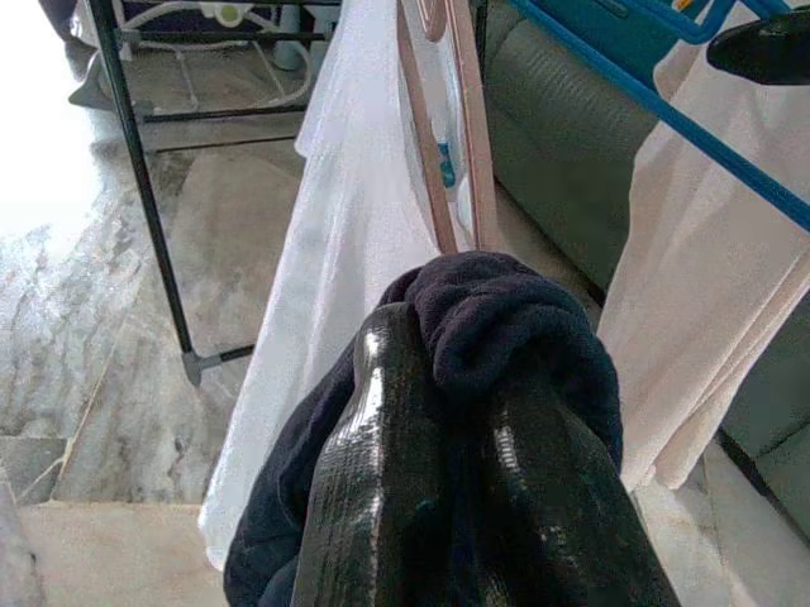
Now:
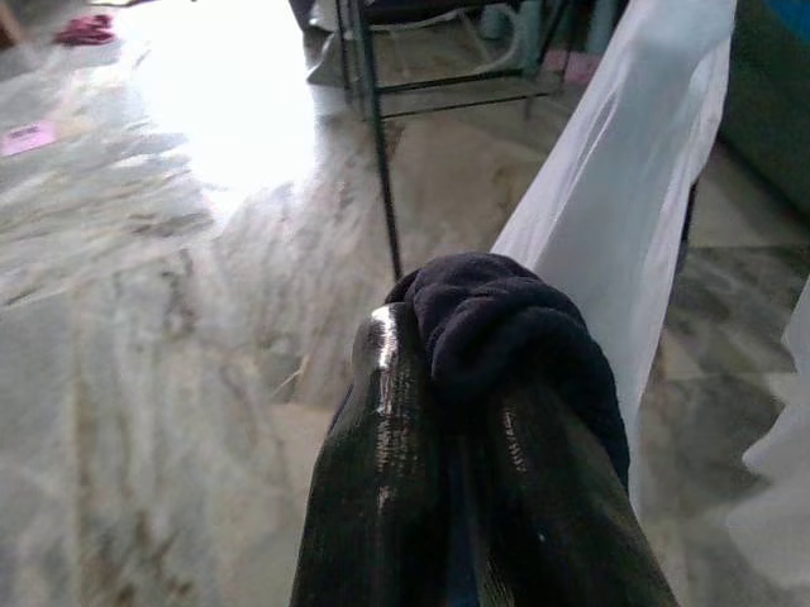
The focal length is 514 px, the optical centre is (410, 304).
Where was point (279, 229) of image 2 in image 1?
[32, 282]
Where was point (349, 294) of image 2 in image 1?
[129, 355]
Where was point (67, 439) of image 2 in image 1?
out of view
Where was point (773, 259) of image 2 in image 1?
hidden
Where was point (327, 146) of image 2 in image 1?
[98, 178]
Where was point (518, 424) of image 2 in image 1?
on the gripper
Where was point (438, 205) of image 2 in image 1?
[232, 248]
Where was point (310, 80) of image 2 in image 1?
[75, 99]
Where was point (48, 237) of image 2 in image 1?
out of view
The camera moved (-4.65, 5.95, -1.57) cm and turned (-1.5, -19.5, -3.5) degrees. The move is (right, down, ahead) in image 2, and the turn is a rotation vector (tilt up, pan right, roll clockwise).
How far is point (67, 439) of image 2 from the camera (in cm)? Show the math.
Same point in image 1: out of view, so can't triangulate
Depth by eye ≈ 79.7 cm
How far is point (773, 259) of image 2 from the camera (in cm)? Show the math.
Same point in image 1: hidden, so can't triangulate
Depth by eye ≈ 95.8 cm
